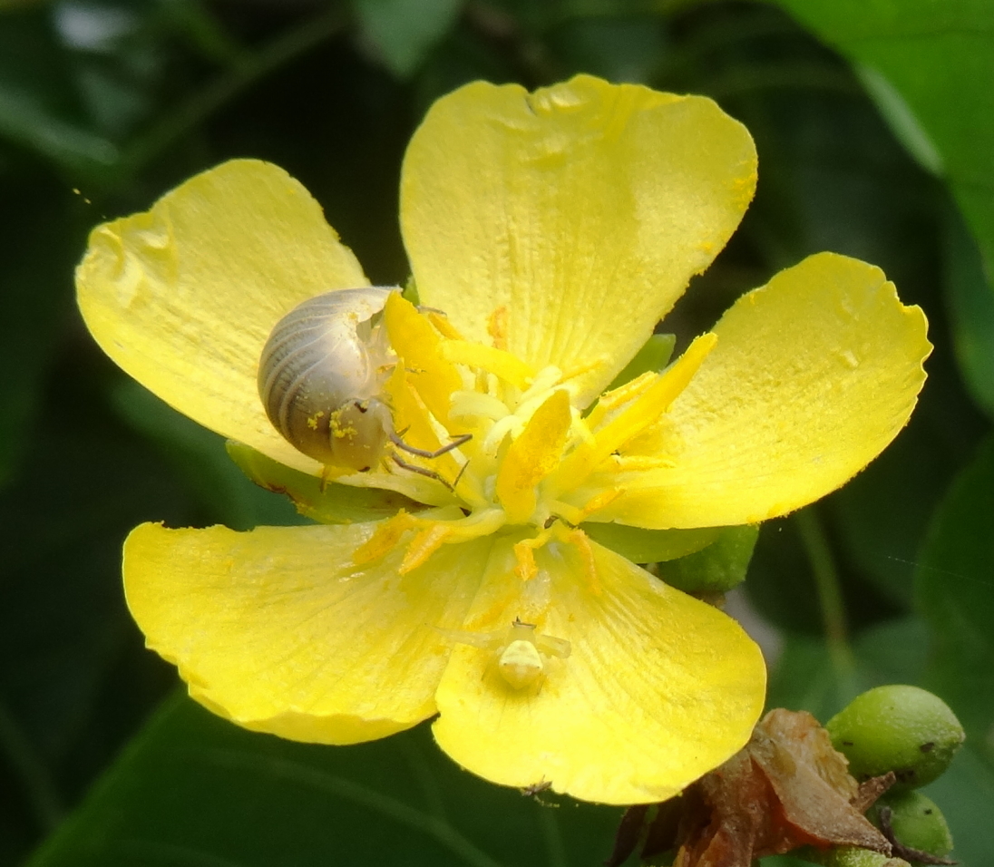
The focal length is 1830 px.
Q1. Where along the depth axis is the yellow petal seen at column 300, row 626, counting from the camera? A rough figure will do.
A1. around 9 cm

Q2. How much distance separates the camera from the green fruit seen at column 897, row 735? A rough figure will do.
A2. around 8 cm

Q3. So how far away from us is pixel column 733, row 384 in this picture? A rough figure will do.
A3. around 9 cm

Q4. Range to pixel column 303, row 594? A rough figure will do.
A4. around 9 cm

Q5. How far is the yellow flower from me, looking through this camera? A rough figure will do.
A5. around 9 cm

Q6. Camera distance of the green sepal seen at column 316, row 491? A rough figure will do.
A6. around 9 cm

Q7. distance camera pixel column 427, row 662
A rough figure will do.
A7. around 9 cm

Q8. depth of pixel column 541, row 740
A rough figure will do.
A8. around 8 cm

